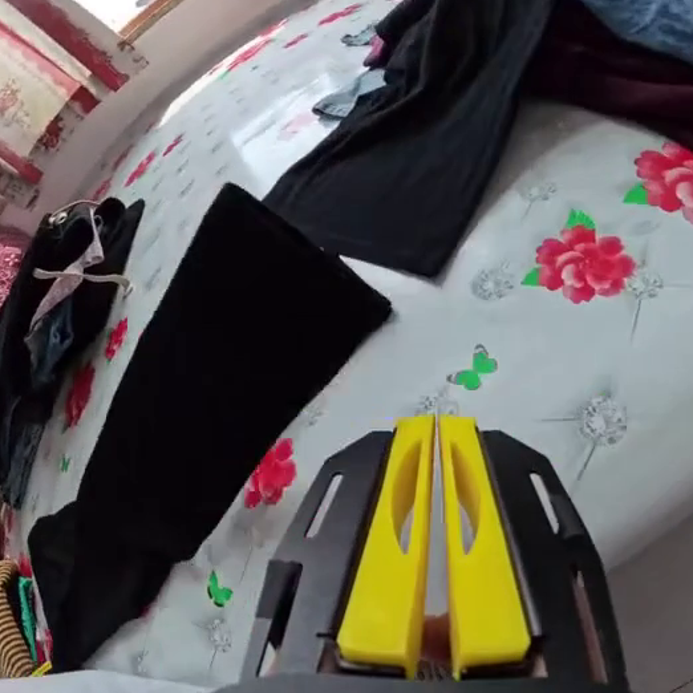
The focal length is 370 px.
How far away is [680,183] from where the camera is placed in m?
0.274

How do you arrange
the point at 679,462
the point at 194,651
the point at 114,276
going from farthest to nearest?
the point at 114,276, the point at 194,651, the point at 679,462

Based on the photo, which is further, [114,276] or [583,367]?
[114,276]

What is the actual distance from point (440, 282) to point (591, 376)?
0.169 meters

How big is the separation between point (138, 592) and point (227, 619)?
0.167 metres

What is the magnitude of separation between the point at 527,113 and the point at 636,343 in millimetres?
350

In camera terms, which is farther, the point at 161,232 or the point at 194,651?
the point at 161,232

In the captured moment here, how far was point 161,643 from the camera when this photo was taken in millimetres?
357

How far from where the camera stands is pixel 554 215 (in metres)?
0.329

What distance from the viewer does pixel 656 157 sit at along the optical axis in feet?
0.982

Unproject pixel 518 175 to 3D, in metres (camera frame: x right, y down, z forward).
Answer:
(0.179, -0.199, 0.372)

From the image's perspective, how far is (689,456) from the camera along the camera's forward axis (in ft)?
0.608

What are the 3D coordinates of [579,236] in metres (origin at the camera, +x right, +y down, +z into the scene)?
(0.212, -0.115, 0.306)

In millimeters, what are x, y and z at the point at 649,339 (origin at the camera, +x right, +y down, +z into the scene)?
(238, -18, 235)

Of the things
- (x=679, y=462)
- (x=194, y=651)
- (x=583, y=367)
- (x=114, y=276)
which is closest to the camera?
(x=679, y=462)

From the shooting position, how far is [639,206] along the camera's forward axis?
287 mm

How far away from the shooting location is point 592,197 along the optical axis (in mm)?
317

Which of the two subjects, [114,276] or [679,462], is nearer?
[679,462]

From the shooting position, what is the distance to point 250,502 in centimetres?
36.1

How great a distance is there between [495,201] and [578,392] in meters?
0.228

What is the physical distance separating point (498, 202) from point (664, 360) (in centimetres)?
23.3

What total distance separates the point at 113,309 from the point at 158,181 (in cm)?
44.8

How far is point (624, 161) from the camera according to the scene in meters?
0.317
